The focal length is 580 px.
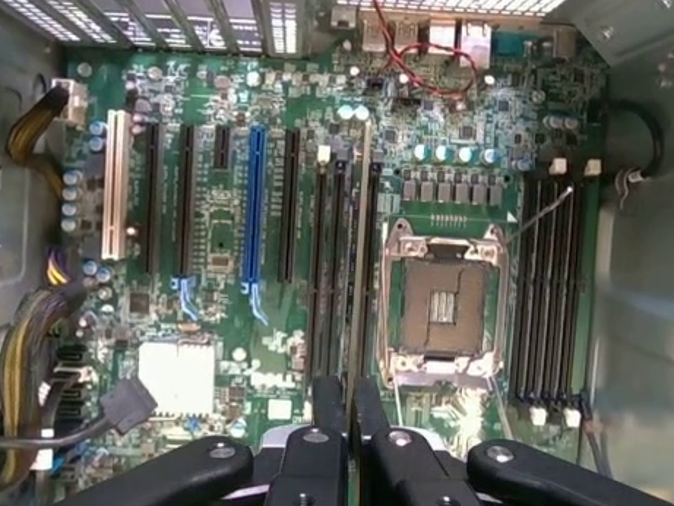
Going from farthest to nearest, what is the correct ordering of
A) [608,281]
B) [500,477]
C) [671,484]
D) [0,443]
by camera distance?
[608,281] → [671,484] → [0,443] → [500,477]

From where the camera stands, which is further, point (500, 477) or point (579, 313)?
point (579, 313)

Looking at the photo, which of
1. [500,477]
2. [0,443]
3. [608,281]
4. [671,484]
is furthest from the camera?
[608,281]

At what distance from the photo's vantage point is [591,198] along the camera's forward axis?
0.354 meters

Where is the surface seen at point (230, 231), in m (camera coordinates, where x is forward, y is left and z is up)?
(0.338, 0.063, 0.013)

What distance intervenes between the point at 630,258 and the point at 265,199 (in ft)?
0.683

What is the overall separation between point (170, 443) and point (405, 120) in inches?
9.40

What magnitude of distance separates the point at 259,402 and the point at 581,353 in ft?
0.650

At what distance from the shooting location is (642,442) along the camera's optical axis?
1.029 ft

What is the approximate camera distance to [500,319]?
0.357 m

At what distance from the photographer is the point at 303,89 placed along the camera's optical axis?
1.099ft

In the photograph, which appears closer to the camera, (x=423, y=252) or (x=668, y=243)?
(x=668, y=243)

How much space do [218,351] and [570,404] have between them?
0.214 m

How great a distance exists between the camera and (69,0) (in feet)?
0.801

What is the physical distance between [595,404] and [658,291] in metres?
0.089

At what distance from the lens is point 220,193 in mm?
336

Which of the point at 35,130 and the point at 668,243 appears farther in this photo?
the point at 668,243

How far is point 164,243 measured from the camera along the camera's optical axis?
33.5 centimetres

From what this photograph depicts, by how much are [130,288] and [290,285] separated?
95 mm

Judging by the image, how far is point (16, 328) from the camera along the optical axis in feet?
0.823

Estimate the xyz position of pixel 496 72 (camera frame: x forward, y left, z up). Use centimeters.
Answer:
(34.3, -9.4, 10.7)

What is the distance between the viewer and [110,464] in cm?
34.0

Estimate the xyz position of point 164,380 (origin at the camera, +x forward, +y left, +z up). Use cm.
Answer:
(33.6, 10.2, -7.5)
